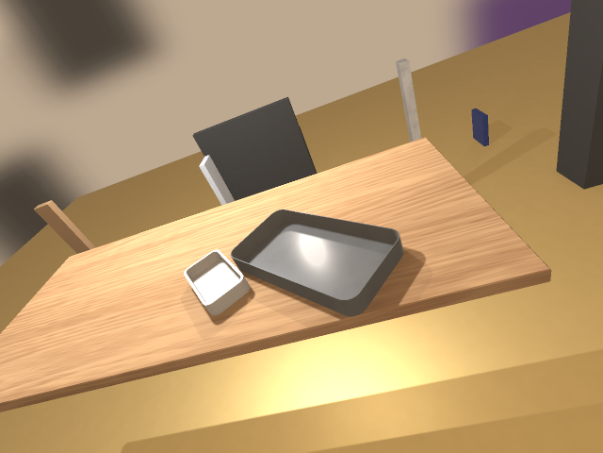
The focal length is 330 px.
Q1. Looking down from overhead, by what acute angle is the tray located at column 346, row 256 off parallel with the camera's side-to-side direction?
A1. 41 degrees

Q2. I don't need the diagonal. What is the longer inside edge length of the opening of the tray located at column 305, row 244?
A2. 35.9 centimetres

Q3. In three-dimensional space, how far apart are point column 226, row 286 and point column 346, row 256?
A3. 27.9 centimetres

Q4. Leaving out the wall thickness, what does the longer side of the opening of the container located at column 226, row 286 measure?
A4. 16.8 centimetres

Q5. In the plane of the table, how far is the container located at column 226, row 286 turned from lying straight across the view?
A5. 54 degrees

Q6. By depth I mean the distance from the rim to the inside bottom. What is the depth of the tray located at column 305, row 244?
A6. 4.1 centimetres

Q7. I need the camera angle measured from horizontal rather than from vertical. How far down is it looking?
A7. 32 degrees

